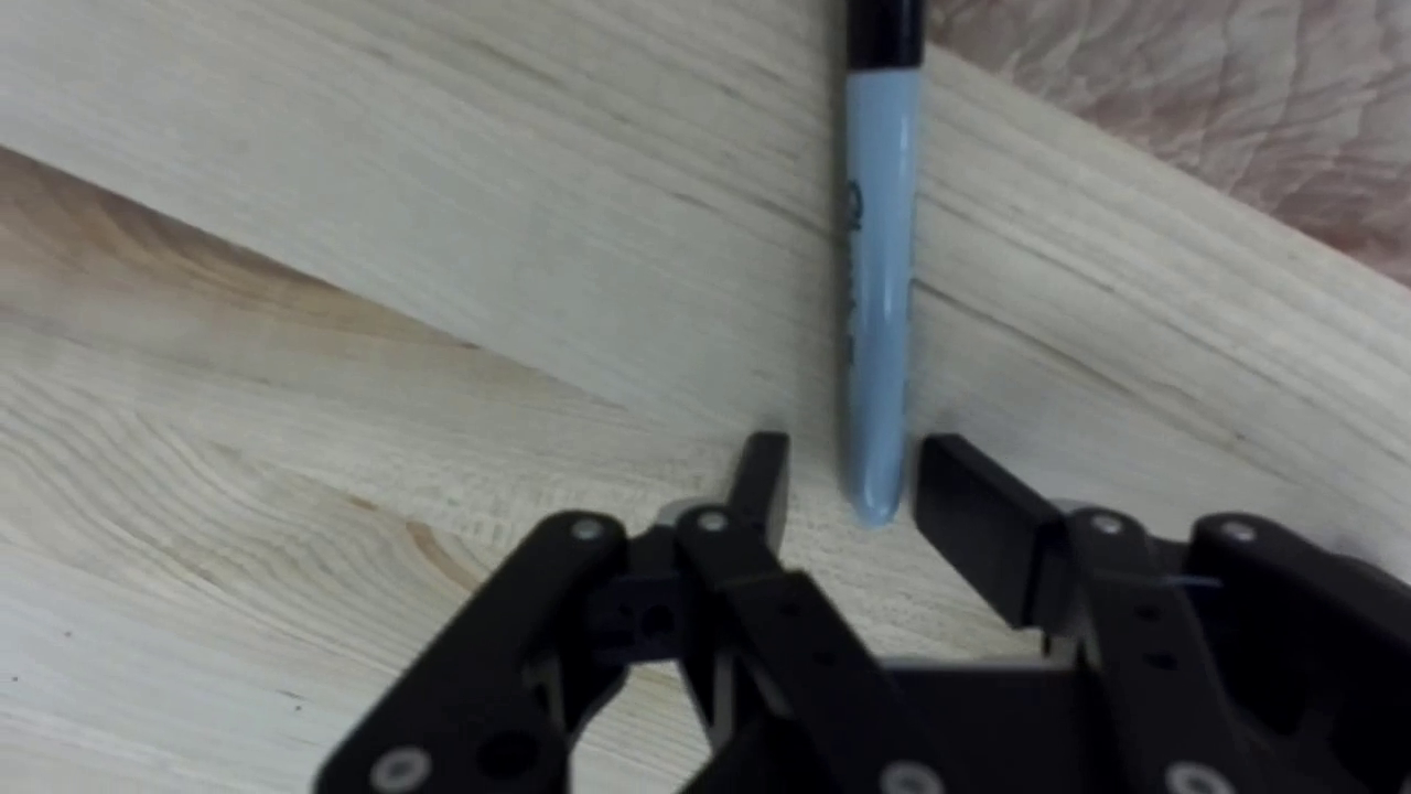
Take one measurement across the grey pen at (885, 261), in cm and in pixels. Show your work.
Actual span ~ 1.1 cm
Edges: (848, 261), (911, 262)
Apparent span = sqrt((911 - 848)**2 + (262 - 261)**2) = 63 px
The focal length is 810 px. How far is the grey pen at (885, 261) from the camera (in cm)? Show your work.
Distance = focal length * actual span / apparent span = 810 * 1.1 / 63 = 14.1 cm
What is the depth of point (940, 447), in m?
0.154
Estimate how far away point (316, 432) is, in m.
0.166
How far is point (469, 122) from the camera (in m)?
0.145
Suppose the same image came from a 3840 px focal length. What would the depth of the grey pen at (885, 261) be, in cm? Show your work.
Distance = focal length * actual span / apparent span = 3840 * 1.1 / 63 = 67.0 cm
